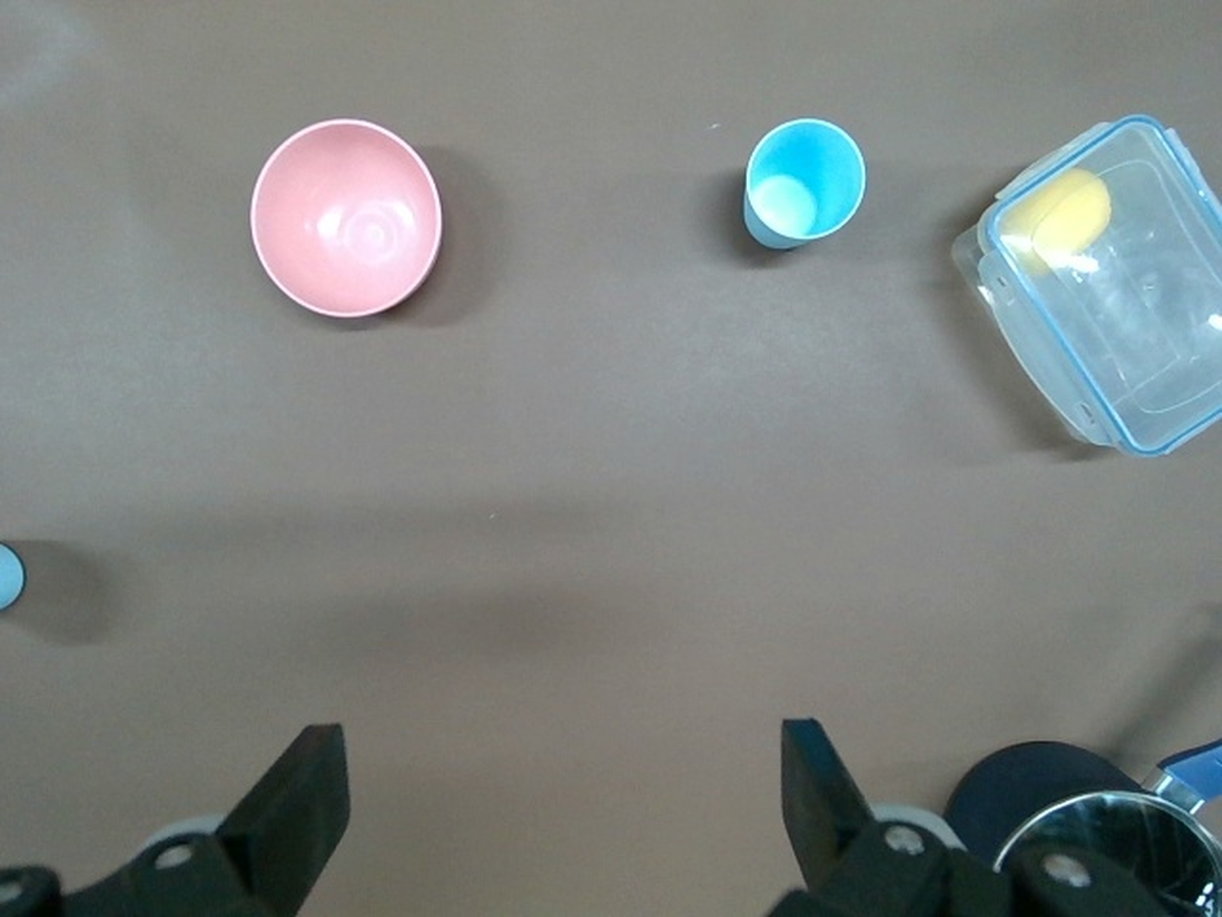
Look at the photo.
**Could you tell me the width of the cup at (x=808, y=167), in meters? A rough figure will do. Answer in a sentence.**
The real width of the cup at (x=808, y=167) is roughly 0.08m.

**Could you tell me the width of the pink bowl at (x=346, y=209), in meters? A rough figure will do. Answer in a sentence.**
The real width of the pink bowl at (x=346, y=209) is roughly 0.13m.

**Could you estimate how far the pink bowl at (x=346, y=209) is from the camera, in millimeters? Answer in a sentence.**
The distance between the lens and the pink bowl at (x=346, y=209) is 551mm.

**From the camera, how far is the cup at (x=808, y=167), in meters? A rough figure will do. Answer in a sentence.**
From the lens, the cup at (x=808, y=167) is about 0.53m away.

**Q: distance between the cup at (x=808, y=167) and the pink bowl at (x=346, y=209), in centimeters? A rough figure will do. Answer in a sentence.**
The direct distance between the cup at (x=808, y=167) and the pink bowl at (x=346, y=209) works out to 34cm.

